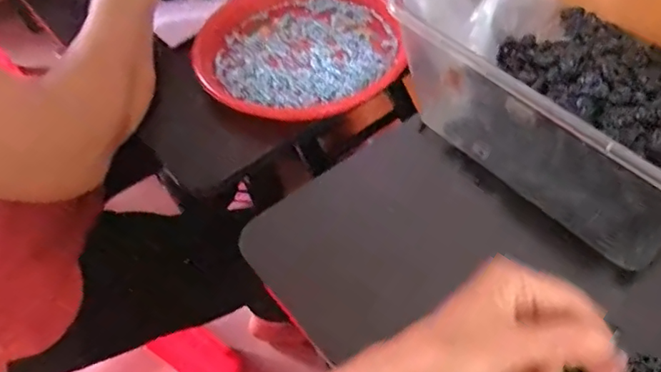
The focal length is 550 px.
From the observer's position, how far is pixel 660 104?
0.463 m

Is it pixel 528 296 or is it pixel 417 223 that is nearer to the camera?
pixel 528 296

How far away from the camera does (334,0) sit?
2.346 feet

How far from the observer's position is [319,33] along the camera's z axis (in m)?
0.670

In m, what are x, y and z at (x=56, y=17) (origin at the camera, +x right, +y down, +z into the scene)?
(-0.405, -0.252, 0.908)

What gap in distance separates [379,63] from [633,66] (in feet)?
0.866

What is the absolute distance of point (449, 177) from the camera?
22.58 inches

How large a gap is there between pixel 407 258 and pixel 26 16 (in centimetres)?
68.1

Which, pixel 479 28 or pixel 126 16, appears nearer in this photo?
pixel 479 28

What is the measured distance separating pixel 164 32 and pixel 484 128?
1.325 feet

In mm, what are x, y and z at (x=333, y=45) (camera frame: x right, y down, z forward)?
(7, -162, 651)

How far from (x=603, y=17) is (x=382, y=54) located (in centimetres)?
25.8

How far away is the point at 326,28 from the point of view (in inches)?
26.63

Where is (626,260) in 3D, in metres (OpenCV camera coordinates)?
(0.243, 0.061, 0.423)

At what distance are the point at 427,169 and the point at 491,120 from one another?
0.099m

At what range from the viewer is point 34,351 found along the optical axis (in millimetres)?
684

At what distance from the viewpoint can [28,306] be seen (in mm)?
662

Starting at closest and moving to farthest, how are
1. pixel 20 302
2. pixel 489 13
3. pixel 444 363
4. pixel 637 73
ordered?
pixel 444 363
pixel 637 73
pixel 489 13
pixel 20 302

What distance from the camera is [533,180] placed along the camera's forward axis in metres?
0.473

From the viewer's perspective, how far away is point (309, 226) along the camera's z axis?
0.554 metres

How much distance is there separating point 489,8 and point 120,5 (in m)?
0.407

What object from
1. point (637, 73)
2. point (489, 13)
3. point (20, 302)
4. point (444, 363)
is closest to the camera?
point (444, 363)

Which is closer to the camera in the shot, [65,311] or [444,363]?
[444,363]
